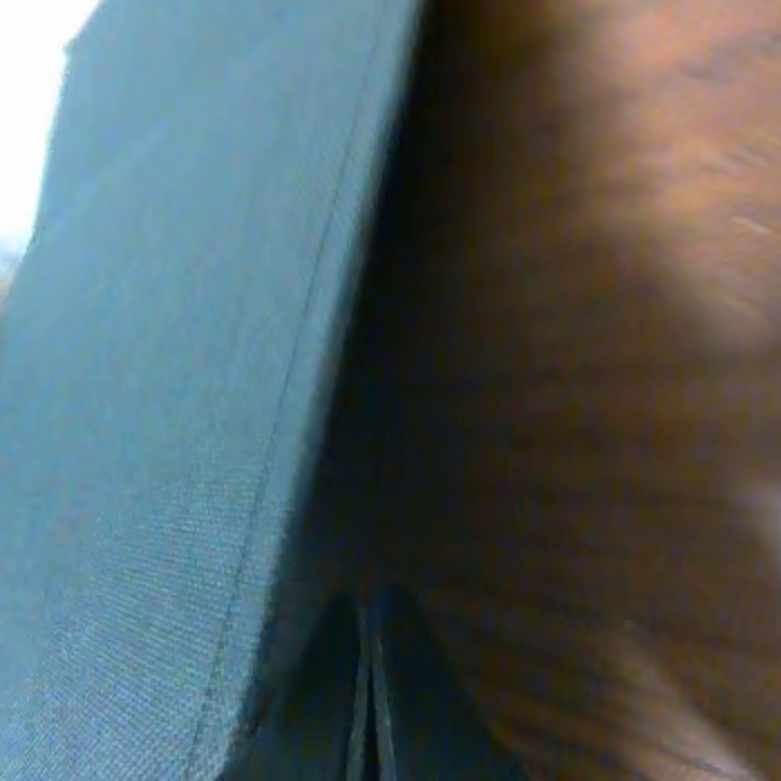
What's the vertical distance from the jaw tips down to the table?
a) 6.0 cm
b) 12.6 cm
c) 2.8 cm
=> c
